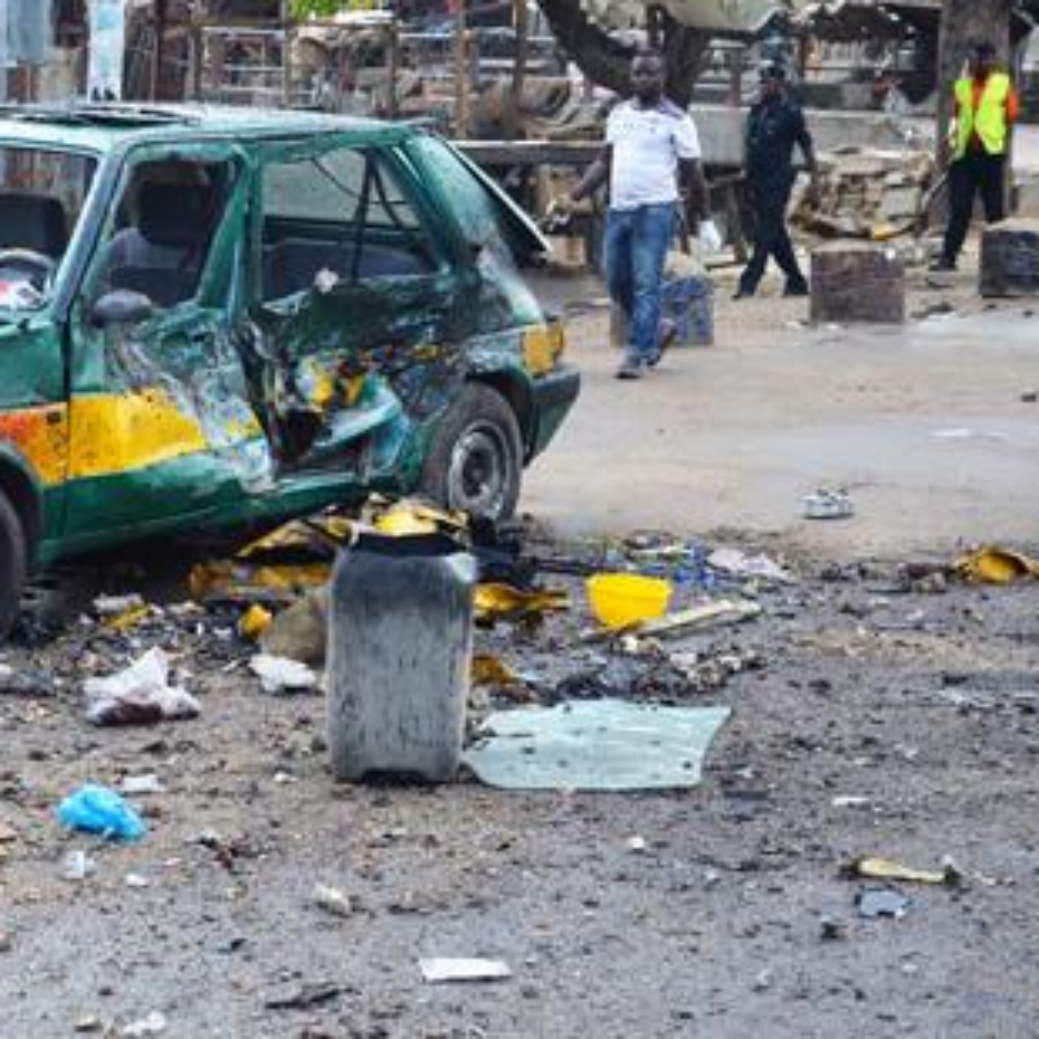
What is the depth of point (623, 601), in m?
7.95
